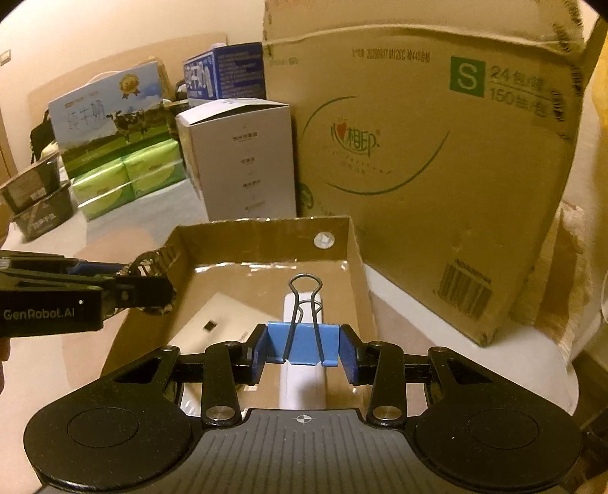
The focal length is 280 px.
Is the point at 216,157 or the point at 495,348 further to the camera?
the point at 216,157

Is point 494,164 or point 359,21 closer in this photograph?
point 494,164

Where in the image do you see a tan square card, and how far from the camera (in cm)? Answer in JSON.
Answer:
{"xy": [213, 323], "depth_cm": 27.8}

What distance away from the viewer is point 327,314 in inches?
11.60

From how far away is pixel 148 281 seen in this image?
138 millimetres

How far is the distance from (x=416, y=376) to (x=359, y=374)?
0.020 meters

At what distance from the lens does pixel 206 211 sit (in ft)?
1.161

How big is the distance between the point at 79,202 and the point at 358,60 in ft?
1.942

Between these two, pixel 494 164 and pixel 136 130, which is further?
pixel 136 130

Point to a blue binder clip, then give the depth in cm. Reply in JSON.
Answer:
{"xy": [302, 342], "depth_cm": 12.8}

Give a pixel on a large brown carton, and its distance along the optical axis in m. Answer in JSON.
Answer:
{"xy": [437, 152], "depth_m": 0.203}

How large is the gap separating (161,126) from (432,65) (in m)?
0.599

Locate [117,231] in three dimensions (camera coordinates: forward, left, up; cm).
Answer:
(45.0, 35.1, 5.9)

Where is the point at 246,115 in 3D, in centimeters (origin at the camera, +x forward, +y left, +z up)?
(30.5, 6.9, 17.8)

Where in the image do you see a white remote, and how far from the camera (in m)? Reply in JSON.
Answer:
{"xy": [304, 384], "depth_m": 0.218}

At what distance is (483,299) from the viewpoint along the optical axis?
22.5 cm

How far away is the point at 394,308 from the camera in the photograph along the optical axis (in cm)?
29.7

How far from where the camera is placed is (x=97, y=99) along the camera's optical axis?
414 mm

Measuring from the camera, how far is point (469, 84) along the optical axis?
0.149 m

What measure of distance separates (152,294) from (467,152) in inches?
9.29

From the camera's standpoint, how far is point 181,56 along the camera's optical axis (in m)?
1.269
